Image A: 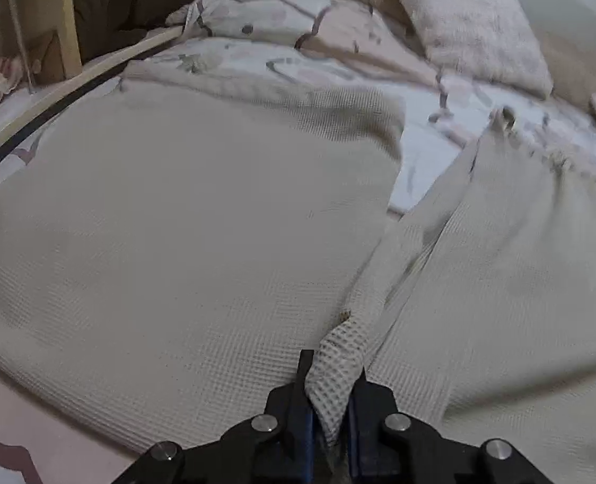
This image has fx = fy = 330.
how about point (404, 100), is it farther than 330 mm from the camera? yes
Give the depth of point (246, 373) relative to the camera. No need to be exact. roughly 117 mm
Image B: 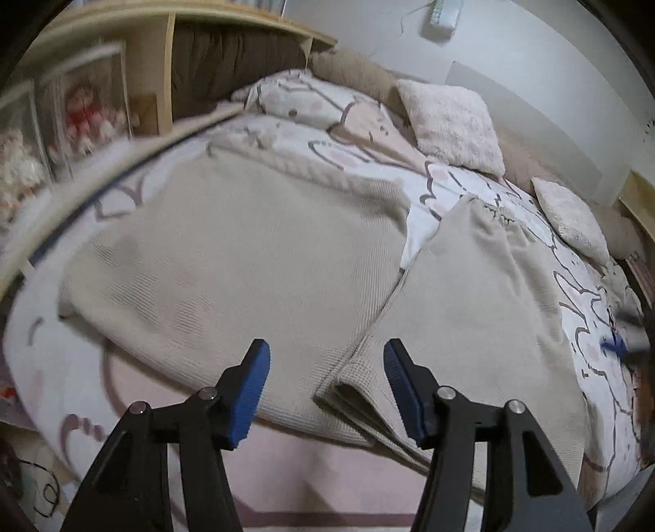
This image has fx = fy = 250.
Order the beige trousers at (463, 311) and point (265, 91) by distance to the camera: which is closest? the beige trousers at (463, 311)
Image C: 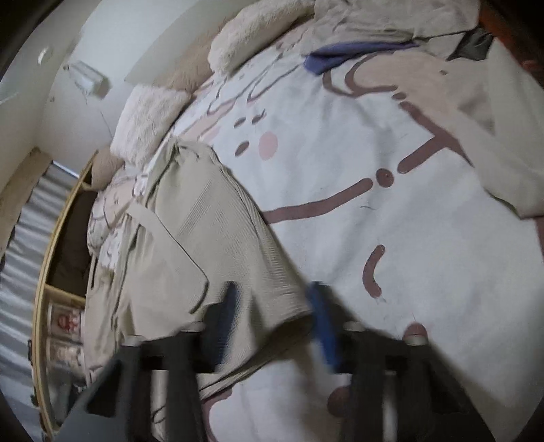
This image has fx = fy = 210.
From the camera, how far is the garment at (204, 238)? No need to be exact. roughly 201 mm
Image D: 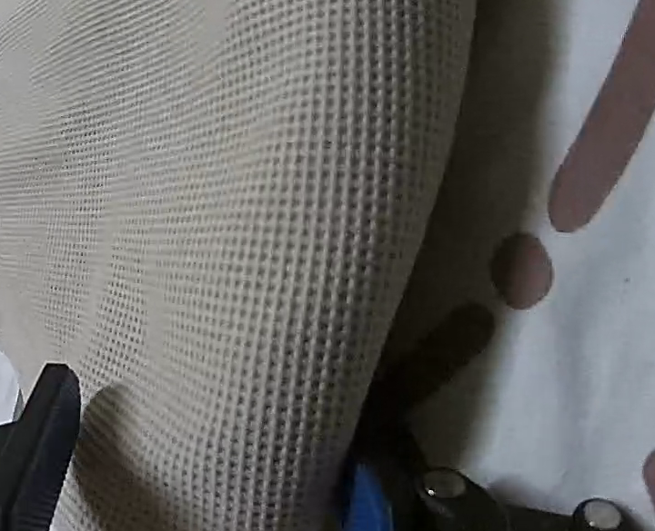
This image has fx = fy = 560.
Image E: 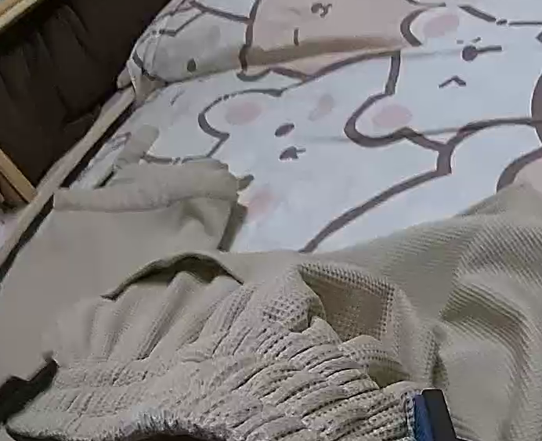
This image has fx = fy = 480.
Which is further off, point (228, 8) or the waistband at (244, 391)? point (228, 8)
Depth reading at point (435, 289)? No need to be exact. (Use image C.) roughly 72 mm
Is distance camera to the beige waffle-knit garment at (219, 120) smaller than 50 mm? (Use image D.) no
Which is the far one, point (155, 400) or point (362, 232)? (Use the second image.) point (362, 232)
